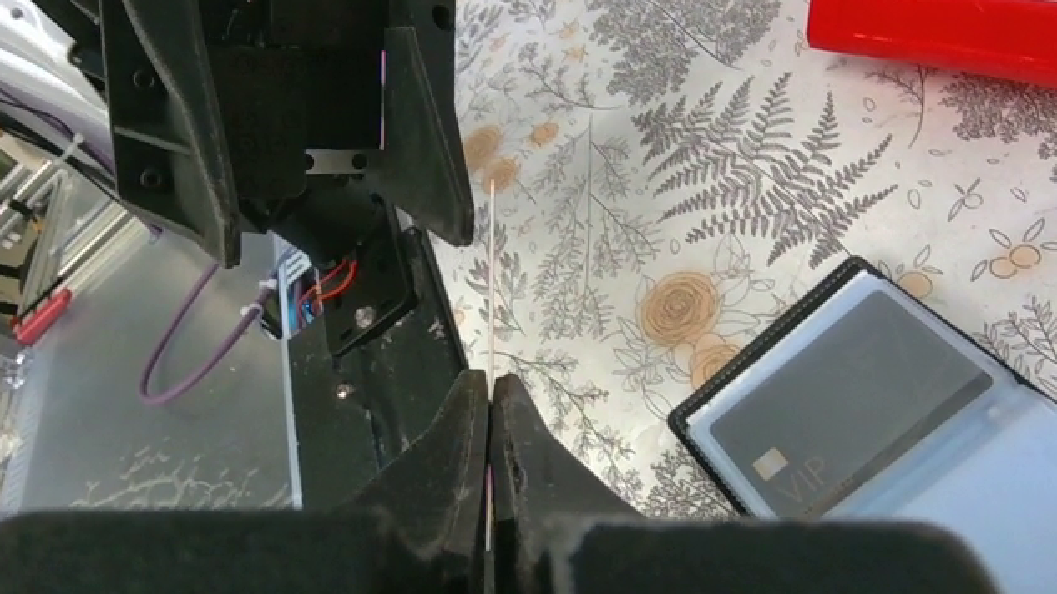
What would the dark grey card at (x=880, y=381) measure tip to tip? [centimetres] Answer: around 8.5 cm
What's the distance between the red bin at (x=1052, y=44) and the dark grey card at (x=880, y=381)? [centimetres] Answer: around 13.5 cm
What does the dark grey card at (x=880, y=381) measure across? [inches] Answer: around 2.0 in
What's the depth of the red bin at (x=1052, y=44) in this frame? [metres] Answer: around 0.255 m
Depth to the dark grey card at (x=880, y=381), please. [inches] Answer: around 10.2 in
